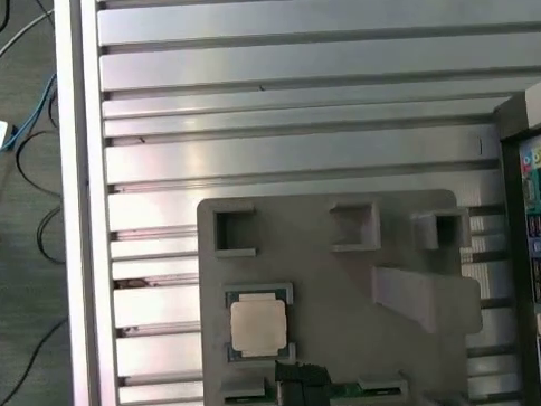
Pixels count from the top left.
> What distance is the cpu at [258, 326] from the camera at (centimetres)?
34.3 cm, roughly.
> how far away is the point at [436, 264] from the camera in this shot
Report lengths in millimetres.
Around 366 mm.
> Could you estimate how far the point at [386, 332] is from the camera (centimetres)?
36.0 cm, roughly.
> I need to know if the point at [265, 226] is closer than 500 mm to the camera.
Yes
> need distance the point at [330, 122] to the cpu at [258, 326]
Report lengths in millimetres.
Straight line: 179 mm.
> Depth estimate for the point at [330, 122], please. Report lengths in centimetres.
It's 37.9 cm away.
